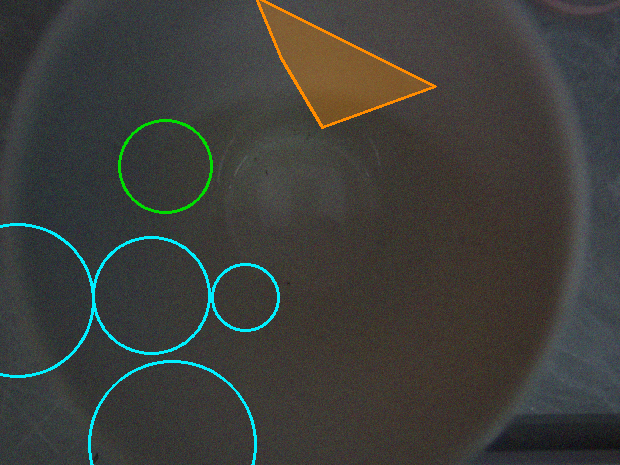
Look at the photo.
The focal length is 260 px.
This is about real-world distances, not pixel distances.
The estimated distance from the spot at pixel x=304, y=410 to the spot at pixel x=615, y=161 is 0.18 m.
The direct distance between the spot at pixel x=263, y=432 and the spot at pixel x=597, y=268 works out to 0.17 m.
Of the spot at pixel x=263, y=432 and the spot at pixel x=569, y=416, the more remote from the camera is the spot at pixel x=569, y=416.
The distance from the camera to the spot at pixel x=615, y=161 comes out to 0.13 m.
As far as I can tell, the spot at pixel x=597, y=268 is 0.13 m from the camera.
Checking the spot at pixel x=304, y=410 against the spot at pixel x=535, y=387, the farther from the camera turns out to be the spot at pixel x=535, y=387.
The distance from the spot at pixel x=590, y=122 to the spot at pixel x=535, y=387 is 0.13 m.
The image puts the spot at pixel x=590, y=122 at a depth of 0.12 m.
